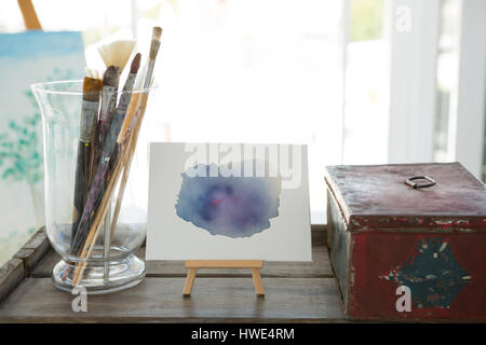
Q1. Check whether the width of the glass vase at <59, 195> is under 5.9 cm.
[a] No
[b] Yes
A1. a

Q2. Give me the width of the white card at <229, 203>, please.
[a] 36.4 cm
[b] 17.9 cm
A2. b

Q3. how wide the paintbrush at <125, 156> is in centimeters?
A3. 1.0 cm

